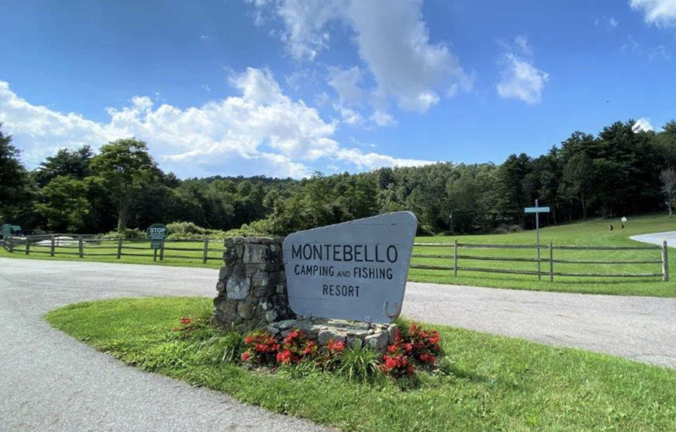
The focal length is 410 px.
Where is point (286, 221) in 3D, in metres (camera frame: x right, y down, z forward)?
(-6.24, 0.61, 50.12)

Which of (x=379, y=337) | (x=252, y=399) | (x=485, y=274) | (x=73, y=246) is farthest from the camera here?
(x=73, y=246)

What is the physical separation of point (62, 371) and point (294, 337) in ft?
8.55

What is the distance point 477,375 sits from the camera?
421 cm

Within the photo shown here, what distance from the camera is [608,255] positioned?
22547mm

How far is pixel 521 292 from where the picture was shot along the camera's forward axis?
34.8 ft

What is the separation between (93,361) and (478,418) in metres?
4.37

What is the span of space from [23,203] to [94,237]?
20.5 m

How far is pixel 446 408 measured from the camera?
3.44 m

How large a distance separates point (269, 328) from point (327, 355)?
3.26 ft

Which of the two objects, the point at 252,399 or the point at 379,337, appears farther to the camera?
the point at 379,337

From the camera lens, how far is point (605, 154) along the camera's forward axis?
7831 centimetres

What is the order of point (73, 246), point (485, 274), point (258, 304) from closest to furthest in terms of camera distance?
point (258, 304), point (485, 274), point (73, 246)

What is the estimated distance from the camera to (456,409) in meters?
3.42

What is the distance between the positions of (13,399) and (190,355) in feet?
5.38

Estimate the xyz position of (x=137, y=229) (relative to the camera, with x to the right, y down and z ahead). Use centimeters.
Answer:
(-2309, 155, 4759)

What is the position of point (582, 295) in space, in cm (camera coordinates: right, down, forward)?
(602, 196, 1021)

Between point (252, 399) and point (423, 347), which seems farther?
point (423, 347)

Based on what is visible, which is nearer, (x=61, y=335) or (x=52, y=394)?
(x=52, y=394)

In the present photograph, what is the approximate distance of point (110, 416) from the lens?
137 inches

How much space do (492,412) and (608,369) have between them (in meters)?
1.87

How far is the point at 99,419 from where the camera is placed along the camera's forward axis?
3.43m

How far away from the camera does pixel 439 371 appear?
4273 millimetres
